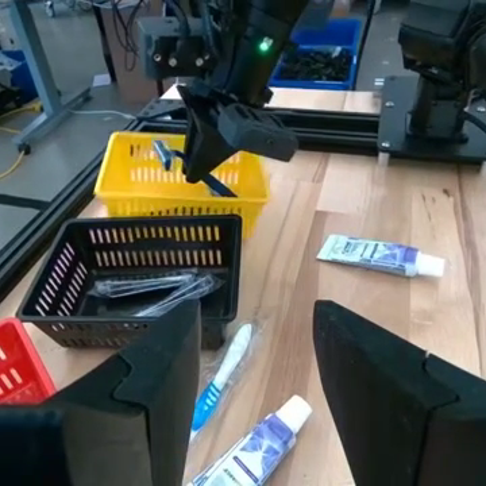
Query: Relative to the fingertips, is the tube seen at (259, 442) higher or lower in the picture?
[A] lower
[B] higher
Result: [A] lower
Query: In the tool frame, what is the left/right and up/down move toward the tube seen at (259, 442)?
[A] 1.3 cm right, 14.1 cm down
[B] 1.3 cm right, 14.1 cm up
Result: [A] 1.3 cm right, 14.1 cm down
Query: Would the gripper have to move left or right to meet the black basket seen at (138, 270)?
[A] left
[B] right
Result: [A] left
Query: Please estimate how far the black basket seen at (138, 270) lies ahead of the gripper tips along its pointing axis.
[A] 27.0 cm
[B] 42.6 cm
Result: [A] 27.0 cm
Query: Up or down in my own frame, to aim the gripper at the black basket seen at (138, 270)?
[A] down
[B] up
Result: [A] down
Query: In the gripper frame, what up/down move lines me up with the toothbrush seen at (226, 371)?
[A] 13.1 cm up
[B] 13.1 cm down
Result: [B] 13.1 cm down
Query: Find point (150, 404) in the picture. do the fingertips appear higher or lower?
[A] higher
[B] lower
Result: [A] higher
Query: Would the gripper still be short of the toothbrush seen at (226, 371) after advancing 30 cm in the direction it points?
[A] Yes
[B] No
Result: [B] No
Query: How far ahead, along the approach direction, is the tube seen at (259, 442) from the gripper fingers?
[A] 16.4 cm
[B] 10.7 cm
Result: [B] 10.7 cm
